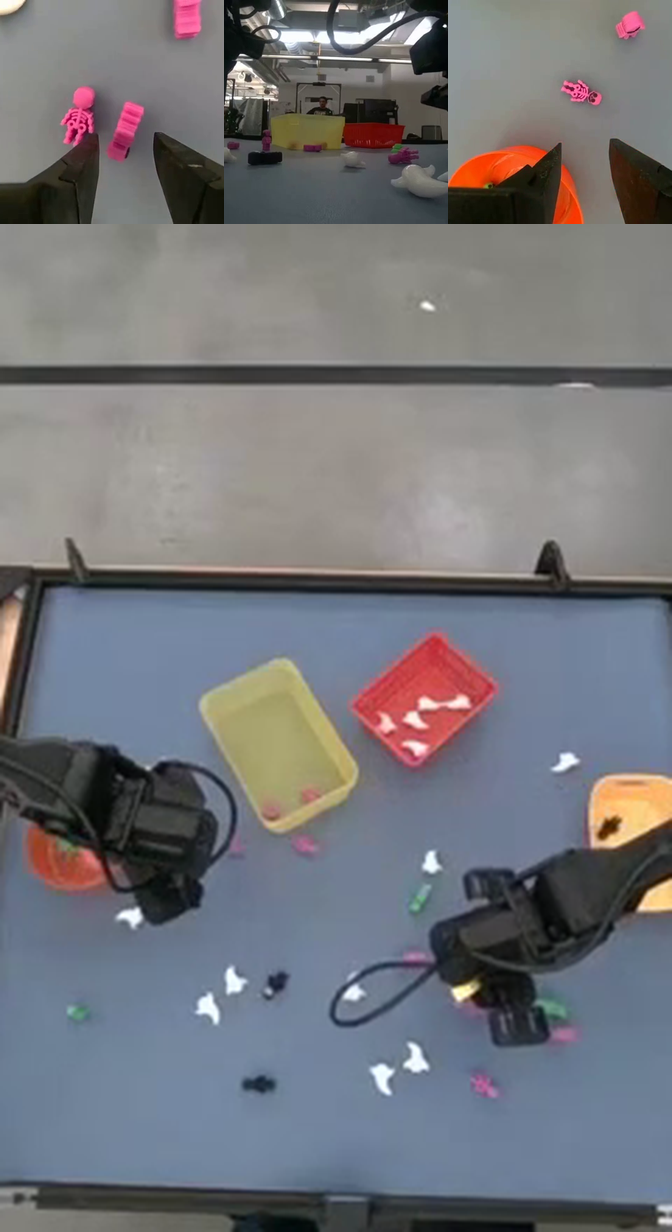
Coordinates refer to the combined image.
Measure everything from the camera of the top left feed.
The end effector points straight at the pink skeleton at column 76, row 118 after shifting three centimetres left and one centimetre up.
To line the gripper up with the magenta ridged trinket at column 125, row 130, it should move zero centimetres left and one centimetre up.
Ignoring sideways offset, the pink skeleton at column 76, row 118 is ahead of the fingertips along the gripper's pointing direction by one centimetre.
